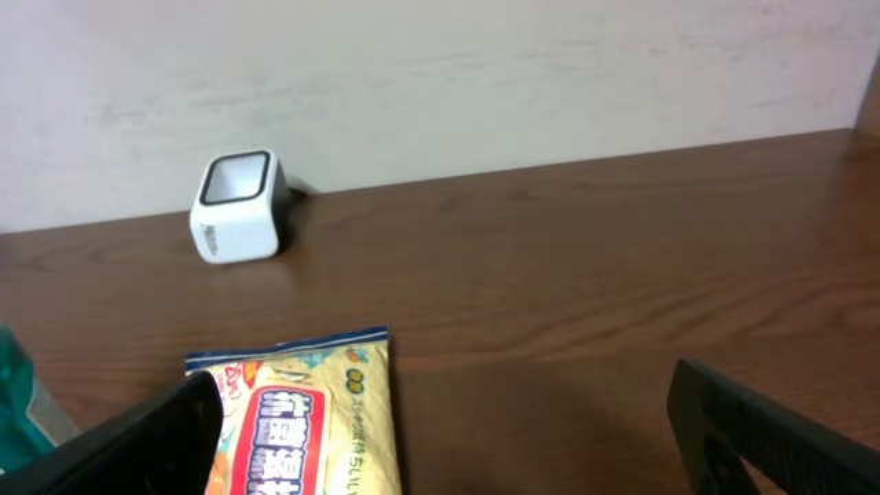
Gripper-frame vertical error to the teal packet, in centimeters? Use signs: + is up. -> -9.6
Tell me if the teal packet is further right than the fingers. (Y/N) -> N
What advance is still needed to bring the fingertips level with the teal packet, in centimeters? -> 8.4
